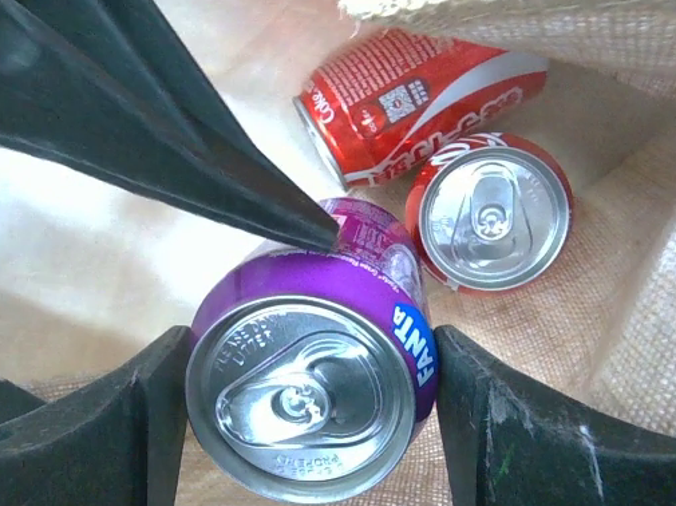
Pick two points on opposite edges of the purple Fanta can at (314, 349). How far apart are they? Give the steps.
Actual size ≈ 5.8 cm
Edge pixels: (242, 263), (402, 456)
Apparent size = √((402 - 242)² + (456 - 263)²) = 251 px
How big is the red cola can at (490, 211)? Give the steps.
Actual size ≈ 6.0 cm
Edge pixels: (406, 211), (570, 211)
Apparent size = 570 - 406 = 164 px
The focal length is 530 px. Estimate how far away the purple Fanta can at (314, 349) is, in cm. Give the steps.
Depth = focal length × actual size / apparent size = 530 × 5.8 / 251 = 12.2 cm
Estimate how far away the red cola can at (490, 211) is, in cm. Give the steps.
Depth = focal length × actual size / apparent size = 530 × 6.0 / 164 = 19.4 cm
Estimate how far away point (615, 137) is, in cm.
28.1
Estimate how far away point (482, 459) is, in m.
0.10
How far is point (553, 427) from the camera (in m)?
0.08
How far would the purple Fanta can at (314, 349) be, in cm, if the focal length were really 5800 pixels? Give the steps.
Depth = focal length × actual size / apparent size = 5800 × 5.8 / 251 = 134.0 cm
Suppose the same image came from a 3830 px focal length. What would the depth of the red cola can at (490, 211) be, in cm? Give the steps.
Depth = focal length × actual size / apparent size = 3830 × 6.0 / 164 = 140.1 cm
